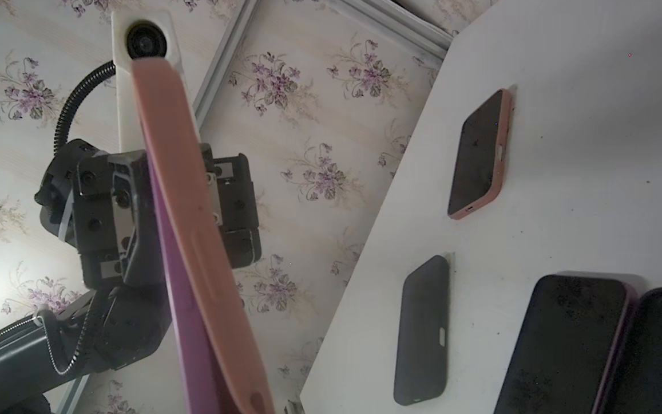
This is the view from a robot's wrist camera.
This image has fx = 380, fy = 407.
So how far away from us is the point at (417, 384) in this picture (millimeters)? 392 millimeters.
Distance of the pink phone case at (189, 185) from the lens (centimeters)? It's 9.2 centimeters away.
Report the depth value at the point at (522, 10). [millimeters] 582 millimeters.
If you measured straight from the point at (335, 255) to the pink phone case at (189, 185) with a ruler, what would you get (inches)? It's about 27.8 inches.
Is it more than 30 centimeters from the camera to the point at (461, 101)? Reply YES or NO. YES
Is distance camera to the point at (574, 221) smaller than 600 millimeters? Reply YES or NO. YES
